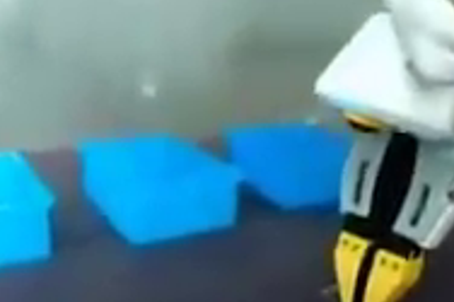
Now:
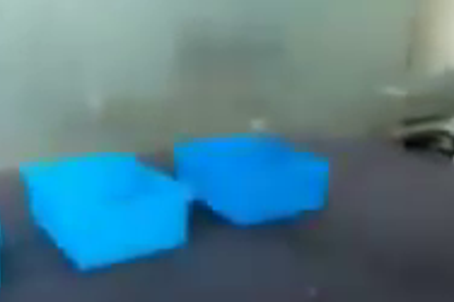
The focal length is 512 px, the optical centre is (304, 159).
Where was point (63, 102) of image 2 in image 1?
[120, 88]
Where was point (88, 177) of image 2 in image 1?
[141, 159]
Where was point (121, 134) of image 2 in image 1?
[176, 121]
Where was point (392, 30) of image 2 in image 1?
hidden
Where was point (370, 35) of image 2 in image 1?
hidden
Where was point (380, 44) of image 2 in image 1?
hidden
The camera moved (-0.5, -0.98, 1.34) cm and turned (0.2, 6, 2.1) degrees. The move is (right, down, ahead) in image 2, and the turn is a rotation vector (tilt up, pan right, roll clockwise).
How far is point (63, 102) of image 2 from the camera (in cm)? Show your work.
Match in image 1: (120, 88)
Lens distortion: too large to triangulate
Depth ≈ 68.7 cm
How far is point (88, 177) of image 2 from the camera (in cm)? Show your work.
Match in image 1: (141, 159)
Lens distortion: too large to triangulate
Depth ≈ 52.1 cm
